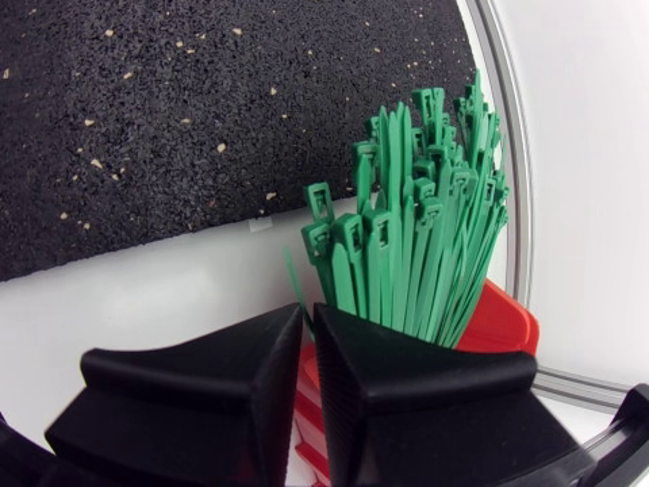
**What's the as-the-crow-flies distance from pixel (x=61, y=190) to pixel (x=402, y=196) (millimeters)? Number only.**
146

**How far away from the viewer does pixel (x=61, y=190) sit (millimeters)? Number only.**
100

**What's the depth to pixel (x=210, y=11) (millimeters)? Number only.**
127

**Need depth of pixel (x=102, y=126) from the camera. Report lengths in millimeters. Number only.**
107

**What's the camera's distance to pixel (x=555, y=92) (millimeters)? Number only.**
325

